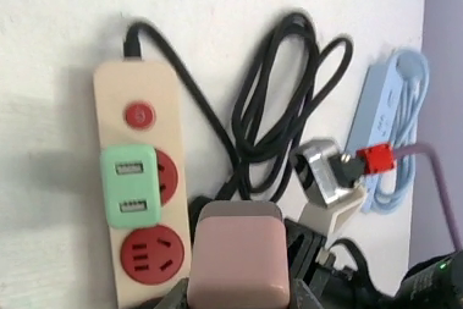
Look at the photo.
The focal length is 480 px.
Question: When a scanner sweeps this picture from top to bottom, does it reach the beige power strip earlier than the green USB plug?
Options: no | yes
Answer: yes

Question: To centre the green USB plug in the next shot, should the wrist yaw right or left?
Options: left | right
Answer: left

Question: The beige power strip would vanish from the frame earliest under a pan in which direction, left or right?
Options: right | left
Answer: right

